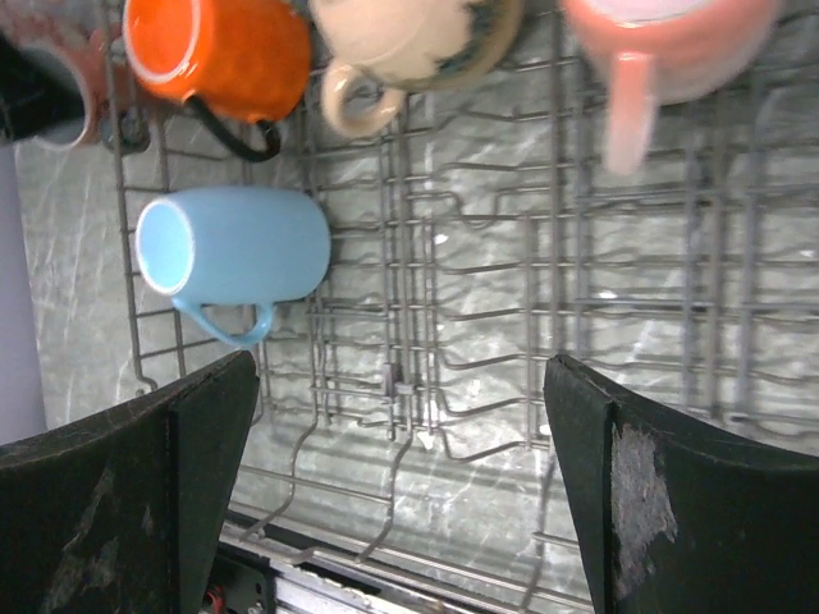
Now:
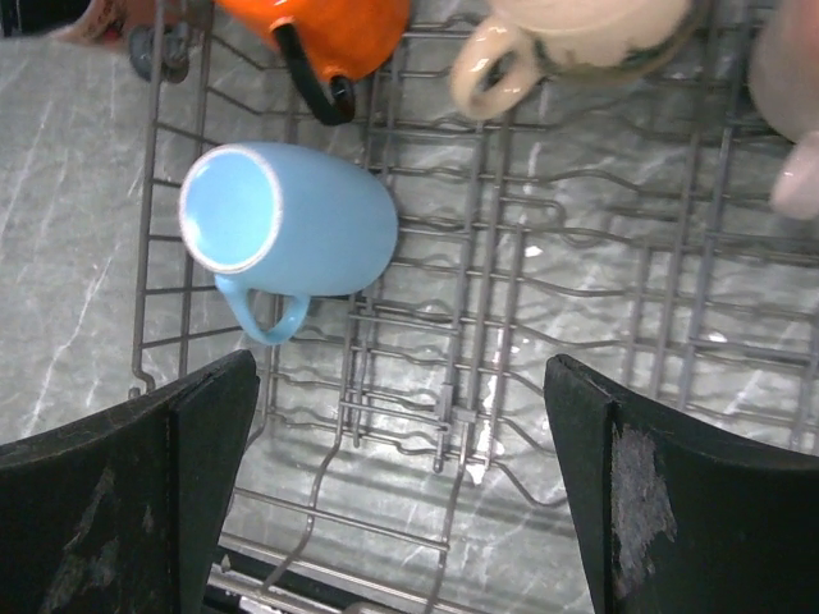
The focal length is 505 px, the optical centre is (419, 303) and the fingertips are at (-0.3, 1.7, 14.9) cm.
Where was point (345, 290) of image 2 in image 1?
[296, 294]
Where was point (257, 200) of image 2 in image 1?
[179, 235]
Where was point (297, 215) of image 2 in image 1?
[211, 242]
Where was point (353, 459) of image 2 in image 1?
[333, 436]
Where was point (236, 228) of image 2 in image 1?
[170, 259]
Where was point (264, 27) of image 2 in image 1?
[180, 99]
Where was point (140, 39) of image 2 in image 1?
[107, 126]
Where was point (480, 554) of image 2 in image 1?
[441, 510]
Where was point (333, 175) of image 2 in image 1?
[248, 205]
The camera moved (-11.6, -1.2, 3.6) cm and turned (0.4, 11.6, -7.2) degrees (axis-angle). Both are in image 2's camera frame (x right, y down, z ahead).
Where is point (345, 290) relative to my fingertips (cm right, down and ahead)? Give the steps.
In image 1: (296, 294)
Lens distortion: small
With the camera's turn undone = (296, 294) rotated by (-0.4, -11.6, 7.2) degrees = (183, 274)
Shift in x = 183 - 345 = -162 px
Pixels from centre = 183 - 419 = -236 px
Depth = (focal length * move right - pixels from centre * move ahead) / shift = (505 * (-11.6) - (-236) * 3.6) / (-162) = (-5858 - (-849.6)) / (-162) = -5008.4 / (-162) = 30.9 cm
Right of the camera = (x - centre x) * depth / focal length = (345 - 419) * 30.9 / 505 = -4.5 cm
Down from the camera = (y - centre y) * depth / focal length = (290 - 303) * 30.9 / 505 = -0.8 cm
Offset = (right, down, depth) - fingertips = (-4.5, -0.8, 30.9) - (-0.3, 1.7, 14.9) = (-4.2, -2.5, 16.0) cm
Between the fingers? no
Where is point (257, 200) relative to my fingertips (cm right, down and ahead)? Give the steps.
In image 1: (179, 235)
Lens distortion: small
With the camera's turn undone = (179, 235) rotated by (-0.4, -11.6, 7.2) degrees = (51, 190)
Shift in x = 51 - 257 = -206 px
Pixels from centre = 51 - 419 = -368 px
Depth = (focal length * move right - pixels from centre * move ahead) / shift = (505 * (-11.6) - (-368) * 3.6) / (-206) = (-5858 - (-1324.8)) / (-206) = -4533.2 / (-206) = 22.0 cm
Right of the camera = (x - centre x) * depth / focal length = (257 - 419) * 22.0 / 505 = -7.1 cm
Down from the camera = (y - centre y) * depth / focal length = (200 - 303) * 22.0 / 505 = -4.5 cm
Offset = (right, down, depth) - fingertips = (-7.1, -4.5, 22.0) - (-0.3, 1.7, 14.9) = (-6.8, -6.2, 7.1) cm
Between the fingers? no
